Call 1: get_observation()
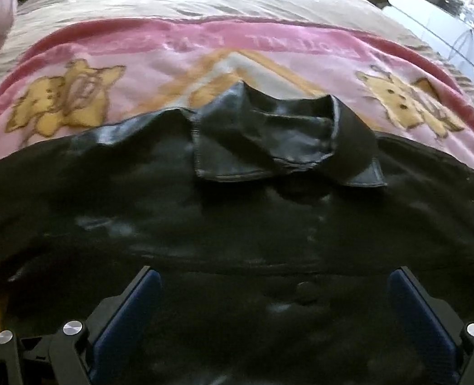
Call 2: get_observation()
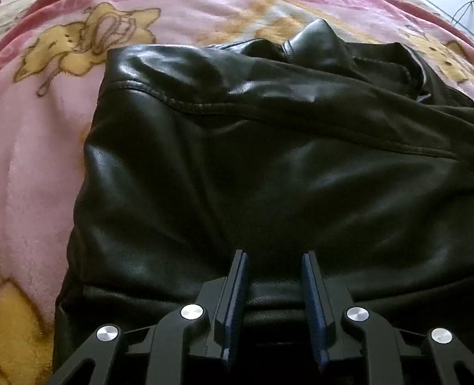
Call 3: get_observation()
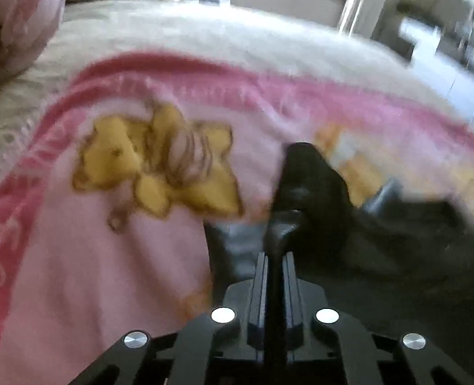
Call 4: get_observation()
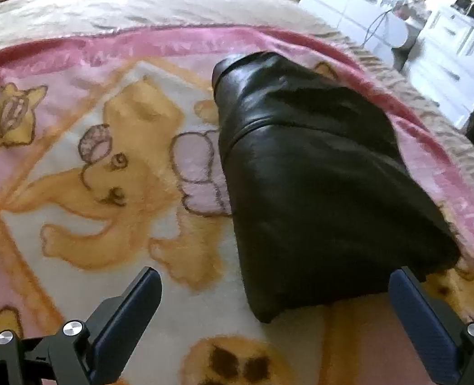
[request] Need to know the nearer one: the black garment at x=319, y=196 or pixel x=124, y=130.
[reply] The black garment at x=319, y=196
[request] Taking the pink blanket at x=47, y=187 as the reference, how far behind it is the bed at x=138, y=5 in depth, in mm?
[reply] 472 mm
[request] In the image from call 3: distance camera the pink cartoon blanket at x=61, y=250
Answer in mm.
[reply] 209 mm
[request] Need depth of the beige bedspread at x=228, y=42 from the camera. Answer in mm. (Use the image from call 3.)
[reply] 726 mm
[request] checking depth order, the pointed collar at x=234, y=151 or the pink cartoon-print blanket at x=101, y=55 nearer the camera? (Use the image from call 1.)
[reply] The pointed collar
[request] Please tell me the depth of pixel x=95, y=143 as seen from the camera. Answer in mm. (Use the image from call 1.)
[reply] 233 mm
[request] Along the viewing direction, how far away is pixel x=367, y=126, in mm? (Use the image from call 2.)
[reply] 155 mm
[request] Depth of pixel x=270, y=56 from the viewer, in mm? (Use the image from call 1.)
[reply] 435 mm
